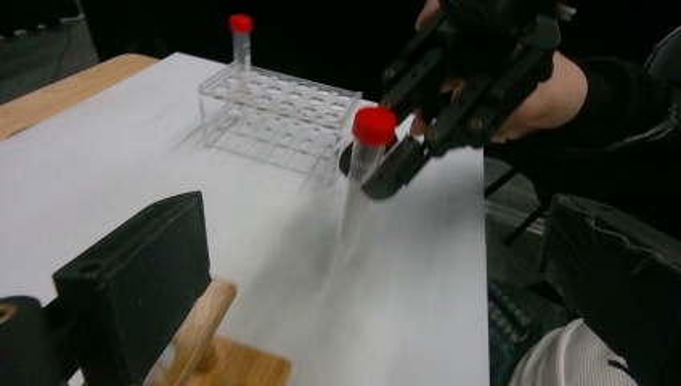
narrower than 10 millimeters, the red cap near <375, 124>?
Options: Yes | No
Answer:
No
